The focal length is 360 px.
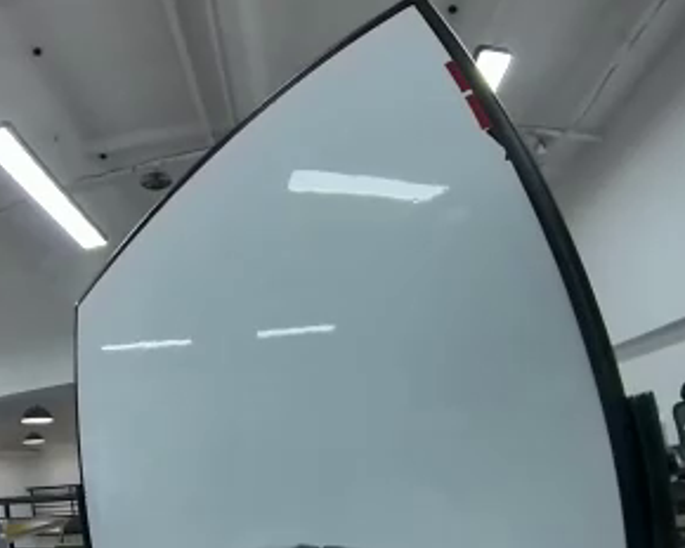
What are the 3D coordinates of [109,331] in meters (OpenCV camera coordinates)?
(-0.579, 0.119, 0.781)

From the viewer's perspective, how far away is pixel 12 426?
10.701ft

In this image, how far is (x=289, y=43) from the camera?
2273 mm

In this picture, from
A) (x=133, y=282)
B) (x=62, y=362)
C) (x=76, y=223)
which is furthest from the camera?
(x=62, y=362)

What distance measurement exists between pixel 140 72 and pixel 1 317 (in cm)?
332.7

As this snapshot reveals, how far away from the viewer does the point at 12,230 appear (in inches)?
112.47

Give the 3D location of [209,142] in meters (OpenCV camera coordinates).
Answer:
(-1.086, -1.132, 2.923)

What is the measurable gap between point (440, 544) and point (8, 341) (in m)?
5.092

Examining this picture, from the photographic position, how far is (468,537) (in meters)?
0.256

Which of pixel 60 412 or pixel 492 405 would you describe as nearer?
pixel 492 405

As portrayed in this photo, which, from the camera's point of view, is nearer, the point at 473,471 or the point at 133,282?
the point at 473,471

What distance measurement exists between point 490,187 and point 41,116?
10.779 feet

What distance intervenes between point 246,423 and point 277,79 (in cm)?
259.9

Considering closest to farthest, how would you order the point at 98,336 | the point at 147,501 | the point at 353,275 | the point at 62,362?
the point at 353,275, the point at 147,501, the point at 98,336, the point at 62,362

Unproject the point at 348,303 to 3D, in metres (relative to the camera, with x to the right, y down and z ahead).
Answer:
(0.007, 0.033, 0.406)

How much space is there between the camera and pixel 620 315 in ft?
9.241

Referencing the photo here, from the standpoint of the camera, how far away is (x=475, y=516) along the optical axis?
0.857 ft

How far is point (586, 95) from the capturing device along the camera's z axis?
2.718 m

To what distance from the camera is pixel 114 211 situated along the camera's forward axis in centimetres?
318.3

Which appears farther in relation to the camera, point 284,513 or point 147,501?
point 147,501

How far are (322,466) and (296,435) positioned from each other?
0.052m

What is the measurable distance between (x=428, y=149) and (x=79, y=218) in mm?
2665

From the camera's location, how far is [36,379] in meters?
3.332
